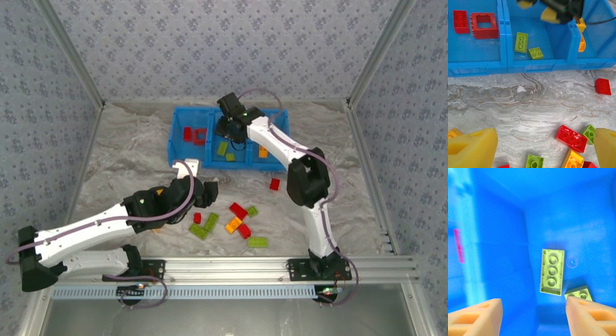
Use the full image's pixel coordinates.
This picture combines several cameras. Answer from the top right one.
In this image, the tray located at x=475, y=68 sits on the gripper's left.
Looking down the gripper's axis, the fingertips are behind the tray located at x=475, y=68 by 7.6 in.
